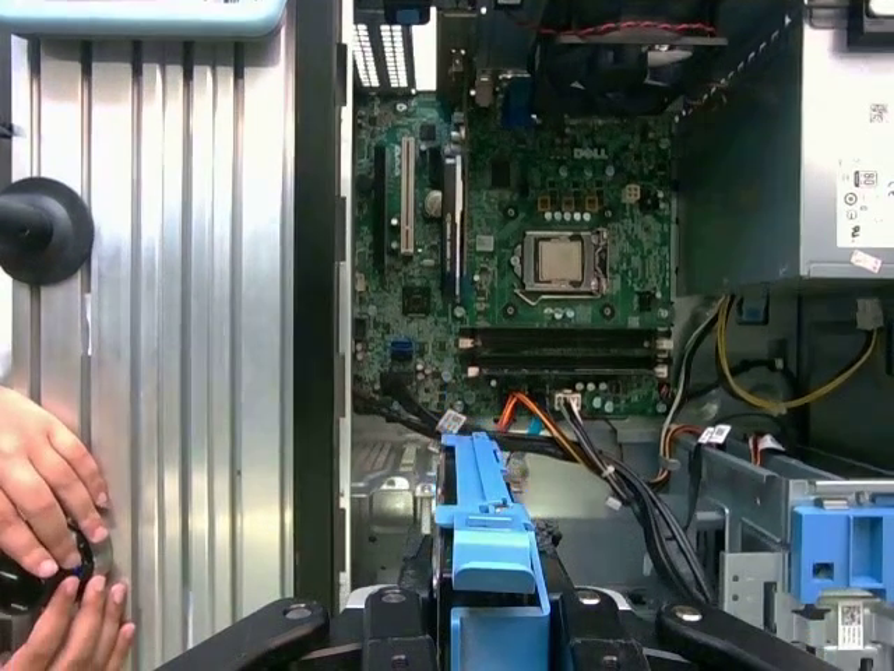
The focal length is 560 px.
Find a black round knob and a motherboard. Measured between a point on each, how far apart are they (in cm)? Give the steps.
Black round knob: pixel (45, 217), depth ≈ 41.8 cm
Motherboard: pixel (513, 266), depth ≈ 42.1 cm
Offset across the image ≈ 35.9 cm
Depth offset = 42.1 - 41.8 = 0.3 cm
Total distance = √(offset across the image² + depth offset²) = √(35.9² + 0.3²) = 35.9 cm
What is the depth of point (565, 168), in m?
0.413
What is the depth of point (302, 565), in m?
0.264
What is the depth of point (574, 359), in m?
0.416
